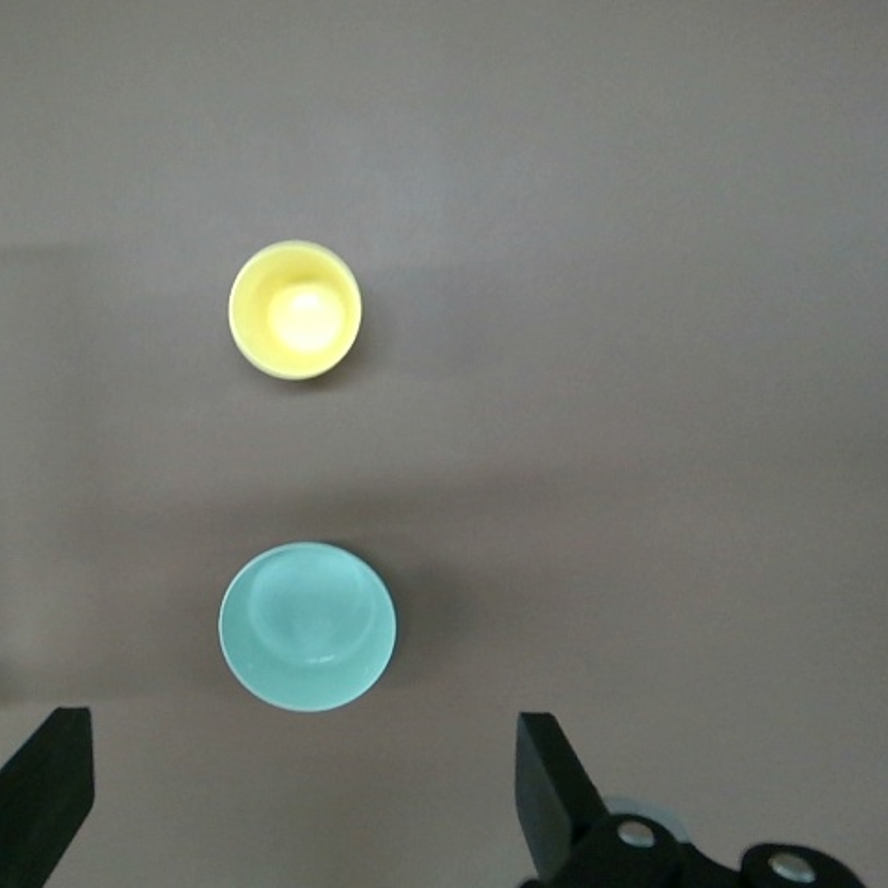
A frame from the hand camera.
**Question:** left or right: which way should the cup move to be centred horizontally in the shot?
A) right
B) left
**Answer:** A

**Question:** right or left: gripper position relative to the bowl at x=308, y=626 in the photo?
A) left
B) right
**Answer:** B

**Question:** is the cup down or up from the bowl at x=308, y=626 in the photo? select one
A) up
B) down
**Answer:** A

